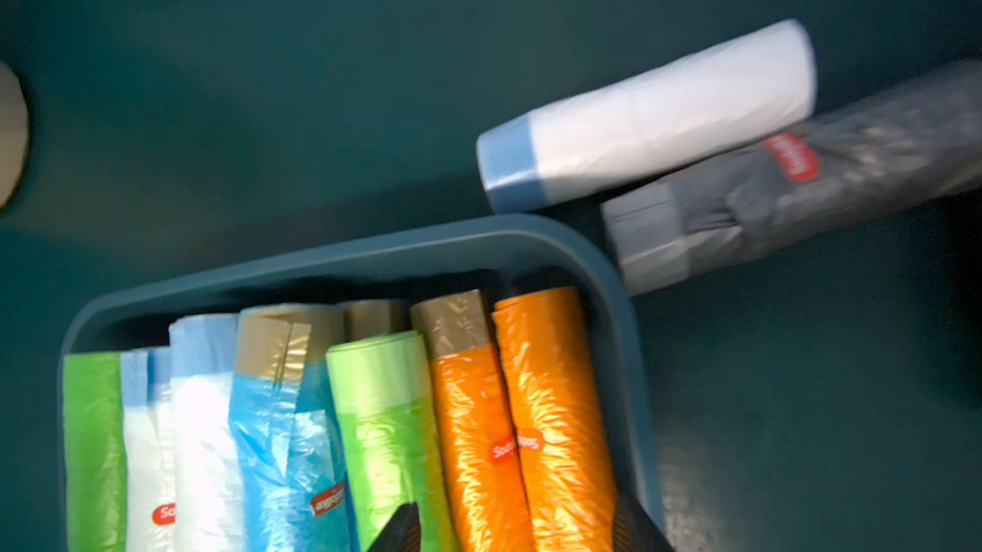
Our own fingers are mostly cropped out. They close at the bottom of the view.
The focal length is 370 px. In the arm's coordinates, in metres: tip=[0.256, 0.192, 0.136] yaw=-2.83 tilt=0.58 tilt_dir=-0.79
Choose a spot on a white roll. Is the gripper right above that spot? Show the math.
White roll: at (636, 128)
Where the gripper would land: (564, 443)
Gap right in the picture ≈ 0.035 m
Gap up in the picture ≈ 0.142 m
Picture right, in the arm's axes = (cos(yaw), sin(yaw)) = (cos(-2.83), sin(-2.83)) = (-0.952, -0.307)
Picture up, in the arm's axes = (-sin(yaw), cos(yaw)) = (0.307, -0.952)
Move = gap right × picture right + gap up × picture up = 0.035 × (-0.952, -0.307) + 0.142 × (0.307, -0.952) = (0.010, -0.146) m
New position = tip + move = (0.256, 0.192) + (0.010, -0.146) = (0.266, 0.046) m
Distance to move = √(0.010² + (-0.146)²) = 0.146 m
Lined up (within 0.02 m)? 0.146 ≥ 0.02, so no
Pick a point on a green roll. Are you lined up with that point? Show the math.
Green roll: at (380, 374)
Where the gripper would land: (564, 443)
Gap right in the picture ≈ -0.081 m
Gap up in the picture ≈ 0.031 m
Picture right, in the arm's axes = (cos(yaw), sin(yaw)) = (cos(-2.83), sin(-2.83)) = (-0.952, -0.307)
Picture up, in the arm's axes = (-sin(yaw), cos(yaw)) = (0.307, -0.952)
Move = gap right × picture right + gap up × picture up = -0.081 × (-0.952, -0.307) + 0.031 × (0.307, -0.952) = (0.087, -0.005) m
New position = tip + move = (0.256, 0.192) + (0.087, -0.005) = (0.343, 0.187) m
Distance to move = √(0.087² + (-0.005)²) = 0.087 m
Lined up (within 0.02 m)? 0.087 ≥ 0.02, so no
